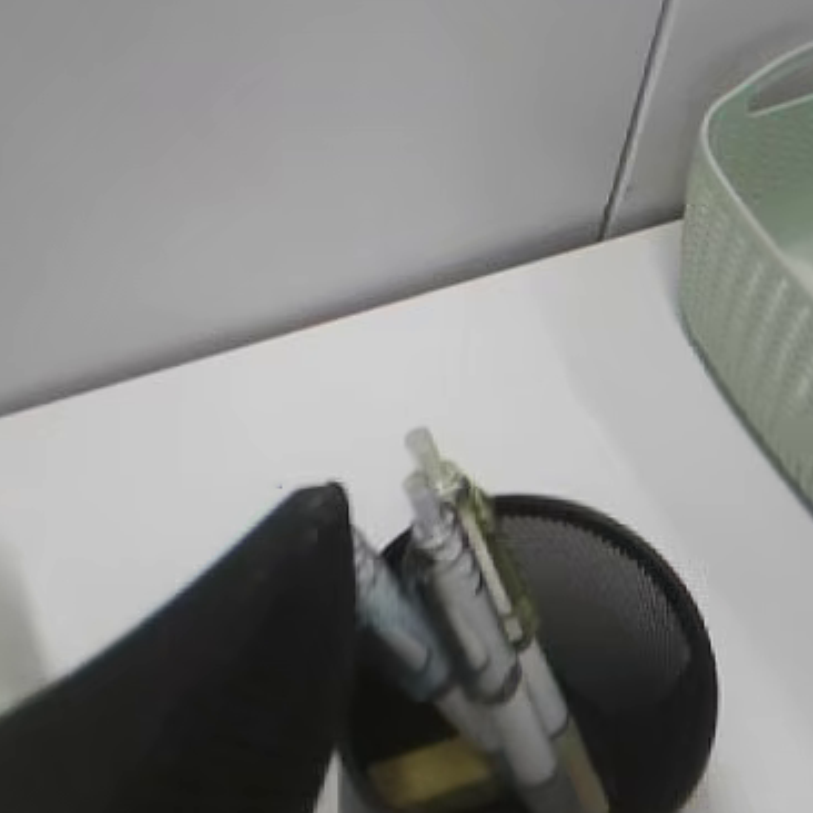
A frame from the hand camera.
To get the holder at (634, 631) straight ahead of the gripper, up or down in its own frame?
down

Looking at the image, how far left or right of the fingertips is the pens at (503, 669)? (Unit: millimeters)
left 18 millimeters

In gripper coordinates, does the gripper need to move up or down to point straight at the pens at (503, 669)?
down

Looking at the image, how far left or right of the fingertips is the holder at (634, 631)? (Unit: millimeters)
right 13 millimeters

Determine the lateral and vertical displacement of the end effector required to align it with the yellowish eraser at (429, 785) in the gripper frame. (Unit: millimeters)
left 36 millimeters; down 132 millimeters

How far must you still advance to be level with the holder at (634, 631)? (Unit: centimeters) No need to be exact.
around 12 centimeters

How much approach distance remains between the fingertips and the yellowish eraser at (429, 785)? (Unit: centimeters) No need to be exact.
around 10 centimeters

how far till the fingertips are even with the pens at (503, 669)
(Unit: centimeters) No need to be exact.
around 10 centimeters

